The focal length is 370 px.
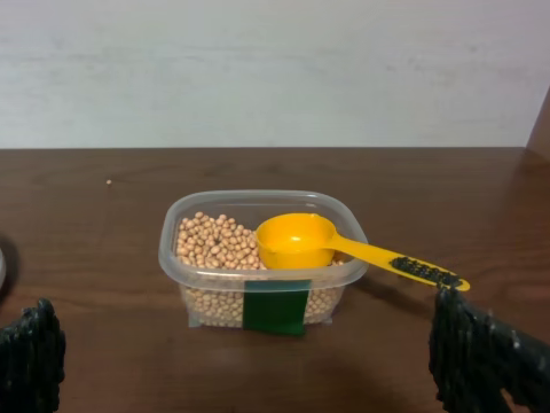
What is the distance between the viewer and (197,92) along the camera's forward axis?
562 millimetres

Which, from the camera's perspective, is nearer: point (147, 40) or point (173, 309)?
point (173, 309)

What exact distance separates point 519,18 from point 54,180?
2.364 ft

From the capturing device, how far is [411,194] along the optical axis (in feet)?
1.694

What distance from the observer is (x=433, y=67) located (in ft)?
1.993

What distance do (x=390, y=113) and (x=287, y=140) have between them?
0.576 ft

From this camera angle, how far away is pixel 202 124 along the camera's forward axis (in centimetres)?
58.9

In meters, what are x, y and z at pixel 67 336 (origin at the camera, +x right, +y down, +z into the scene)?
(-0.164, 0.103, 0.277)

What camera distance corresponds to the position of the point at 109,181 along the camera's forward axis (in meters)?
0.486

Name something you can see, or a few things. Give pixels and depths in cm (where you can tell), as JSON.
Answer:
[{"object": "clear plastic tub", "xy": [218, 278]}, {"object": "yellow long-handled scoop", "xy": [332, 246], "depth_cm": 28.8}]

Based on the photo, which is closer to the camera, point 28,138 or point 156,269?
point 156,269

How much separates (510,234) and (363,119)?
0.281m

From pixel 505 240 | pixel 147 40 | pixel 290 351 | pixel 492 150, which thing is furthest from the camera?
pixel 492 150

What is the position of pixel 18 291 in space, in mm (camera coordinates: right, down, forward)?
(-229, 77, 309)

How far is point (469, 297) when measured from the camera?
13.92 inches

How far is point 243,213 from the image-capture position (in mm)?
344

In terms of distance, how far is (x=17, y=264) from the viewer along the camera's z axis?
33.8 cm

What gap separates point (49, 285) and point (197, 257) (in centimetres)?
15.6
